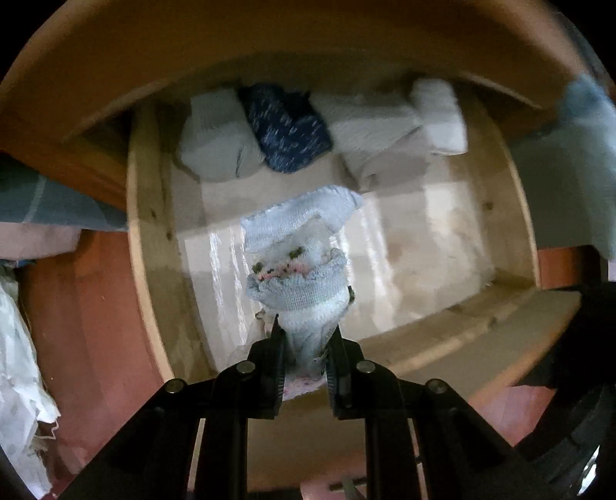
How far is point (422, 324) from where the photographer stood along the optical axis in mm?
203

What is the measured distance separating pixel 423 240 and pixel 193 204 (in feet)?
0.691

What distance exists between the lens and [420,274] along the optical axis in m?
0.205

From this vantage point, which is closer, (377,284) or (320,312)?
(320,312)

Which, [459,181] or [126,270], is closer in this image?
[459,181]

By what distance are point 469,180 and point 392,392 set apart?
263 mm

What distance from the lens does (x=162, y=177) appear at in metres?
0.150

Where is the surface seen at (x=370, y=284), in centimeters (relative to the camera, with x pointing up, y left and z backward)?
(-2.0, -5.5, -19.9)

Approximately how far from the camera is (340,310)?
101 millimetres

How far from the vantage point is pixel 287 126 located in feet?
0.523

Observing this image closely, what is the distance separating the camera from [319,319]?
0.315 ft

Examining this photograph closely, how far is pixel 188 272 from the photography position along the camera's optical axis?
177mm

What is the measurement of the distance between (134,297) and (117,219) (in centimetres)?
35.2

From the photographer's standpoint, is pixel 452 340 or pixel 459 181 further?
pixel 459 181

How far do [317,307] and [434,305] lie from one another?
0.164 metres

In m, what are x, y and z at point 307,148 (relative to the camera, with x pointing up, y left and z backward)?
(0.088, -0.001, -0.171)

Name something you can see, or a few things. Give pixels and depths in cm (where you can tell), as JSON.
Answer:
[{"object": "small floral band", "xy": [287, 264]}, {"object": "open drawer", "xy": [154, 246], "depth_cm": 12.8}]

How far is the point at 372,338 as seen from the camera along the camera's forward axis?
0.197 meters
